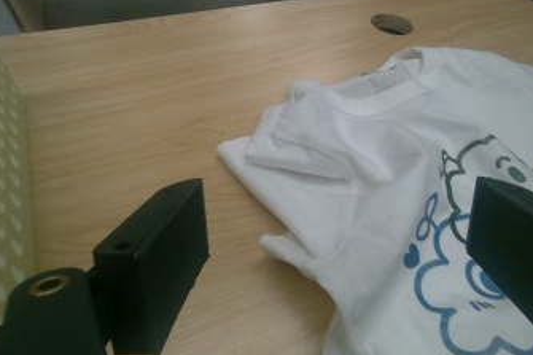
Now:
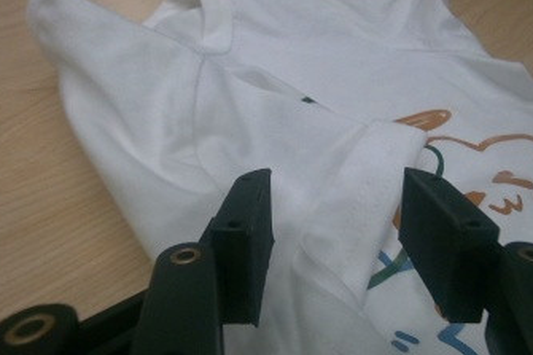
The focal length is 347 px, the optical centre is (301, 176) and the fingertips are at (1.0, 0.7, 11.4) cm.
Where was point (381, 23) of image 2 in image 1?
out of view
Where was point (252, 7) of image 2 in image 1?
[454, 62]
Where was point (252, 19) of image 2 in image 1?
[452, 70]
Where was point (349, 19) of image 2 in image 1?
[522, 82]
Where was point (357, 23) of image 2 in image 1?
[528, 85]
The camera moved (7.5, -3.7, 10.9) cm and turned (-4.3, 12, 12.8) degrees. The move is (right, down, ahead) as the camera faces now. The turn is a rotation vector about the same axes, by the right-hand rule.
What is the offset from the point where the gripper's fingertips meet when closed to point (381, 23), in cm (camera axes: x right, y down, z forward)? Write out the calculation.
Match in image 1: out of view, so can't triangulate
Depth ≈ 23.8 cm
Right of the camera = (x - centre x) · depth / focal length = (381 - 301) · 23.8 / 347 = 5.5 cm
Down from the camera = (y - centre y) · depth / focal length = (23 - 176) · 23.8 / 347 = -10.5 cm
From the fingertips = (right, down, depth) - fingertips = (5.5, -10.5, 23.8) - (1.0, 0.7, 11.4) = (4.5, -11.2, 12.4) cm
Between the fingers? no
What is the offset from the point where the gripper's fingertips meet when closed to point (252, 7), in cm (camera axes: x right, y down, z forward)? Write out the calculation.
Match in image 1: (454, 62)
Lens distortion: small
Corrected for the turn = (454, 62) rotated by (4.3, -12, -12.8) degrees = (347, 18)
Parallax in x = 347 - 252 = 95 px
Pixels from centre = 347 - 301 = 46 px
Depth = (focal length · move right - pixels from centre · move ahead) / parallax = (347 · 7.5 - 46 · 10.9) / 95 = (2602.5 - 501.4) / 95 = 2101.1 / 95 = 22.1 cm
Right of the camera ≈ -3.2 cm
Down from the camera ≈ -10.9 cm
From the fingertips = (right, down, depth) - fingertips = (-3.2, -10.9, 22.1) - (1.0, 0.7, 11.4) = (-4.2, -11.6, 10.7) cm
Between the fingers? no
